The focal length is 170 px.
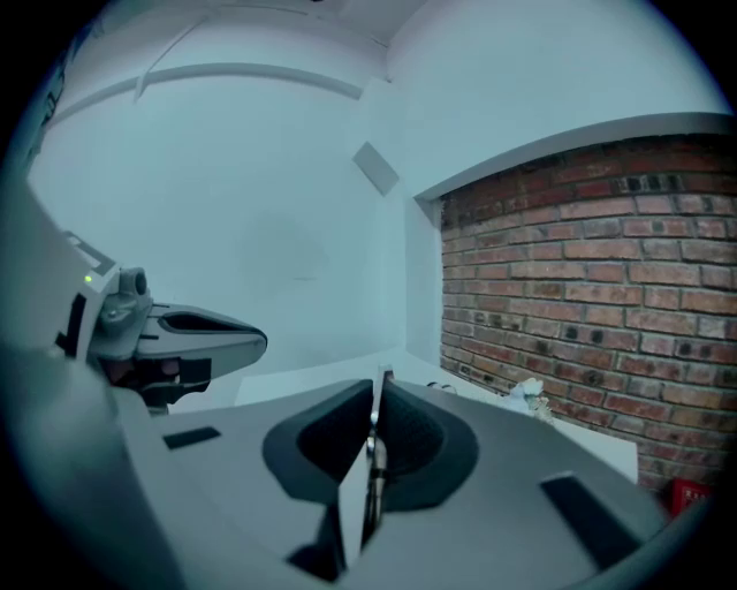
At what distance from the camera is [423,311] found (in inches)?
28.84

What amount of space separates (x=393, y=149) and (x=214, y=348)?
34.95 inches

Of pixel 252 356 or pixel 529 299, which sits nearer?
pixel 252 356

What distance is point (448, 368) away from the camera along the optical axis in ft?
2.415

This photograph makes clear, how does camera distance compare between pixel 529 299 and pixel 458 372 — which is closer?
pixel 529 299

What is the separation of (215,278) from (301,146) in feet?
2.081

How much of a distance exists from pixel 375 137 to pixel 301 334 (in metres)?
0.872

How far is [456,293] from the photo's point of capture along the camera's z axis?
2.291 ft

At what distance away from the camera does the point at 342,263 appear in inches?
27.63

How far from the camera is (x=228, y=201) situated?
1.576 feet

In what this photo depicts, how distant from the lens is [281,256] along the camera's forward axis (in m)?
0.590

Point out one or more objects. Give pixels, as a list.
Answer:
- thin metal blade [378,398]

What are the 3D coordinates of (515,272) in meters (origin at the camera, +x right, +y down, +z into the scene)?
(0.479, -0.072, 0.483)

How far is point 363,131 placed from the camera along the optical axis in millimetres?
602

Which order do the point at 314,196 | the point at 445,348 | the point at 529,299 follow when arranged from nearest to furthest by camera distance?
the point at 529,299, the point at 314,196, the point at 445,348

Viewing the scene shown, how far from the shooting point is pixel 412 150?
0.633 meters

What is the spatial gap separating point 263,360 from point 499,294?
2.917 feet

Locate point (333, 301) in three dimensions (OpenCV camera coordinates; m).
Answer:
(-0.155, 0.029, 0.689)
